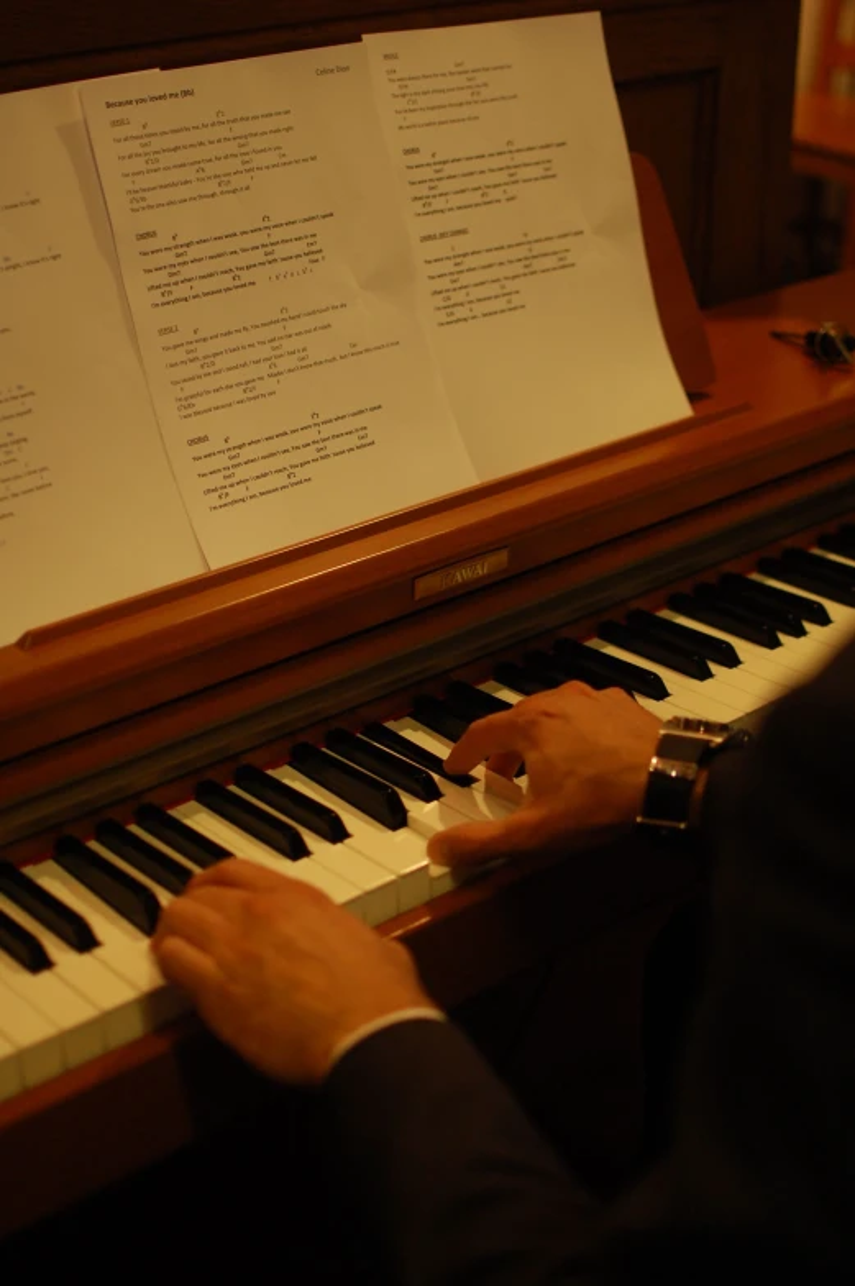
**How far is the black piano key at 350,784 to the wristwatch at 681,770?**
Roughly 0.20 meters

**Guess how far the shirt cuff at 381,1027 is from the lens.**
Roughly 1.13 meters

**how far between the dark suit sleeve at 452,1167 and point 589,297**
Roughly 0.74 meters

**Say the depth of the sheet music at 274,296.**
Roughly 1.45 meters

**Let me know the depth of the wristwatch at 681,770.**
Roughly 1.32 meters

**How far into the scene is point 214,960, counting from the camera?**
Roughly 1.19 meters

